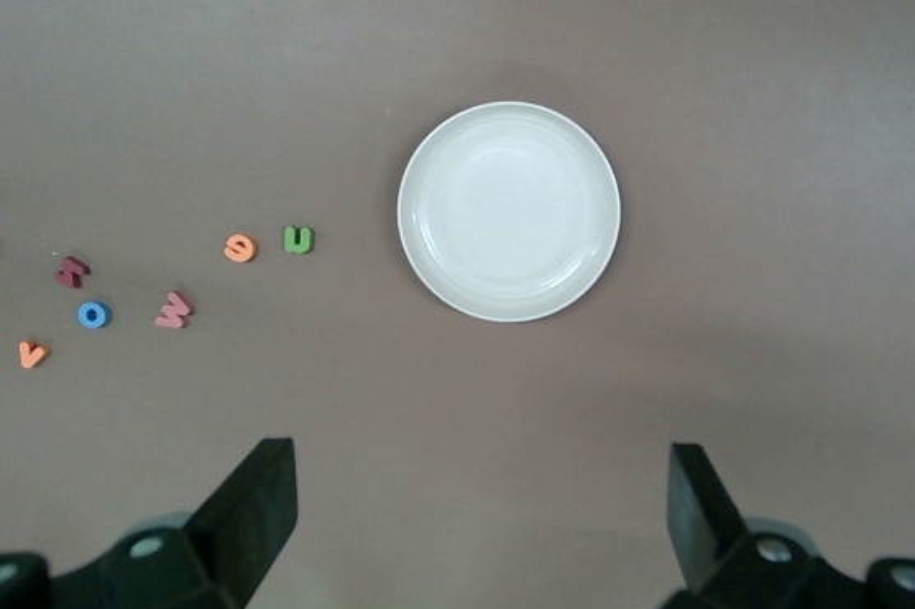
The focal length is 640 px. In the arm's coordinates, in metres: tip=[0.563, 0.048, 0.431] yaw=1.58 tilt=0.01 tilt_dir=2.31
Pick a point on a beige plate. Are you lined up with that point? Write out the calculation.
Beige plate: pixel (510, 212)
Going straight down, the gripper lands at: (511, 239)
Offset right in the image ≈ -0.001 m
Offset up in the image ≈ 0.025 m
Image right, in the arm's axes = (cos(yaw), sin(yaw)) = (cos(1.58), sin(1.58)) = (-0.009, 1.000)
Image up, in the arm's axes = (-sin(yaw), cos(yaw)) = (-1.000, -0.009)
Move = offset right × image right + offset up × image up = -0.001 × (-0.009, 1.000) + 0.025 × (-1.000, -0.009) = (-0.025, -0.001) m
Target = tip + move = (0.563, 0.048) + (-0.025, -0.001) = (0.538, 0.047) m
Distance to move = √((-0.025)² + (-0.001)²) = 0.025 m
Lined up (within 0.02 m)? 0.025 ≥ 0.02, so no
